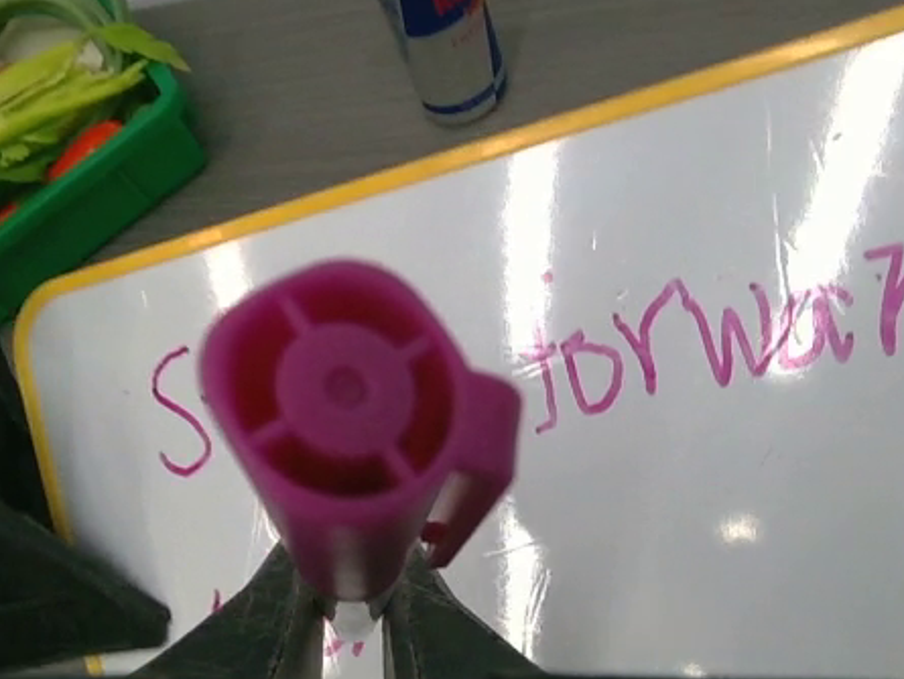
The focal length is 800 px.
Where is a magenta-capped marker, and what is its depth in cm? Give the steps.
Location: (372, 444)
Endpoints: (252, 482), (465, 363)
Apparent size = √((465 − 252)² + (482 − 363)²) = 244 px
Actual size ≈ 1.8 cm
Depth = focal length × actual size / apparent size = 800 × 1.8 / 244 = 5.9 cm
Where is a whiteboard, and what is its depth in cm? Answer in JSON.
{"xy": [738, 271], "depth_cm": 21.2}
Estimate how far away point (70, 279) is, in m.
0.271
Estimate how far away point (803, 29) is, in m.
0.407
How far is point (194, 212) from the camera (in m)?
0.528
